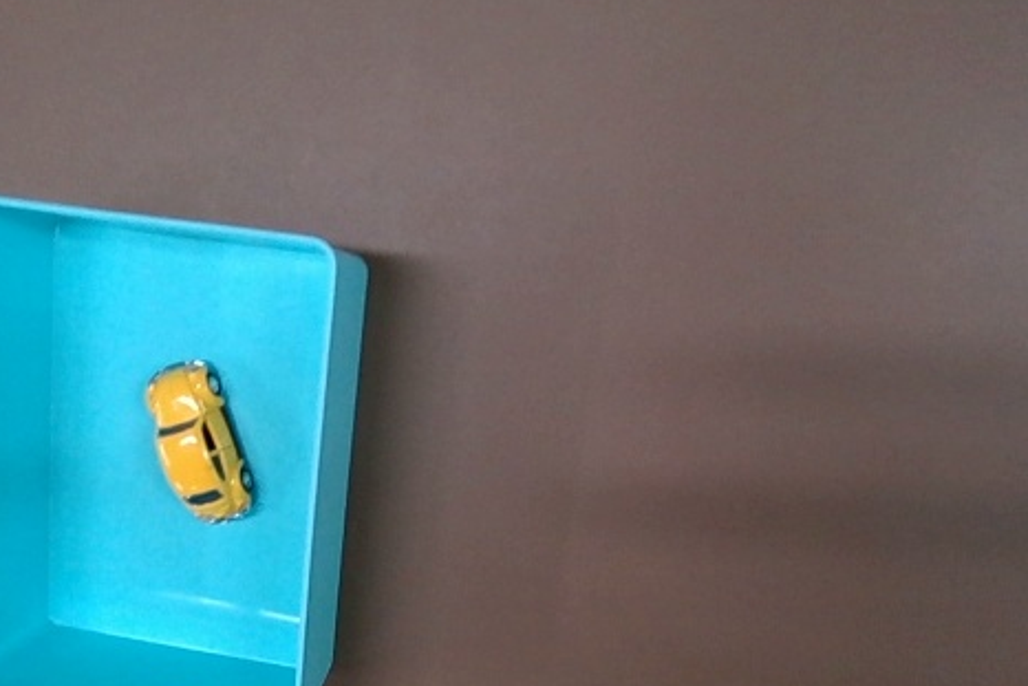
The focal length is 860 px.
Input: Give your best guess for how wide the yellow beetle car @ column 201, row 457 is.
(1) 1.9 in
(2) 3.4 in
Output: 1
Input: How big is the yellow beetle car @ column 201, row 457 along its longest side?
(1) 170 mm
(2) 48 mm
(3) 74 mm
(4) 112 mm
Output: 4
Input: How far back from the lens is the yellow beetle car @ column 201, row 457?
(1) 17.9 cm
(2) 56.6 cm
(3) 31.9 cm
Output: 2
